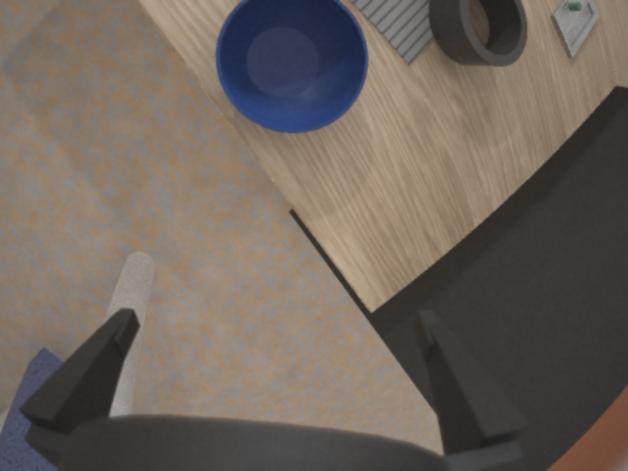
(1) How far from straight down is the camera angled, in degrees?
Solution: 29
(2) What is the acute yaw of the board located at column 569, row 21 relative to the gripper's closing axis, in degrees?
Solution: 45
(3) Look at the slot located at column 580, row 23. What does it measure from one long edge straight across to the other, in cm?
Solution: 2
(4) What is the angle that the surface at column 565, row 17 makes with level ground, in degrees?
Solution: 2
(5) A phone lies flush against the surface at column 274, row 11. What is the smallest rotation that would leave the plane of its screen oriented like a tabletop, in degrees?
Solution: 52
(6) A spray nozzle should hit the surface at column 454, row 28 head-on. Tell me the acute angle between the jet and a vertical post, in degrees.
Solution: 90
